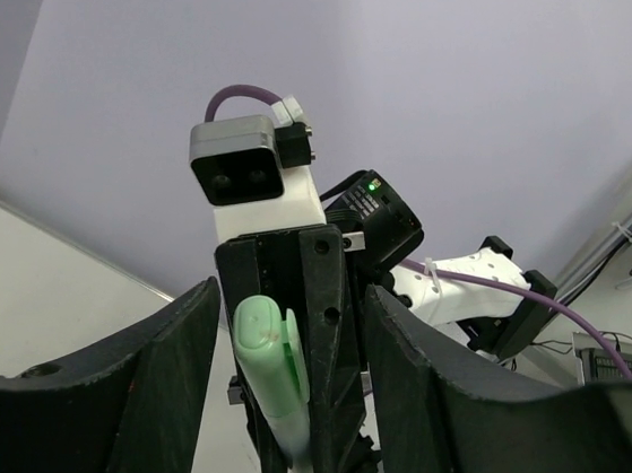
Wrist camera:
How far from the camera would you say the green pen cap located at <262, 350> is in meters?
Seen from the camera, the green pen cap located at <262, 350> lies at a depth of 0.125 m.
How far from the camera would you say the spot at <430, 92> is in meters?
Seen from the camera, the spot at <430, 92> lies at a depth of 0.739 m.
How far from the camera would you say the spot at <23, 227> is in meters?
Seen from the camera, the spot at <23, 227> lies at a depth of 0.770 m.
How far from the camera would you say the spot at <559, 196> is in meters?
Seen from the camera, the spot at <559, 196> lies at a depth of 0.796 m.
How far from the camera would you say the spot at <386, 80> is in meters?
Seen from the camera, the spot at <386, 80> lies at a depth of 0.735 m.
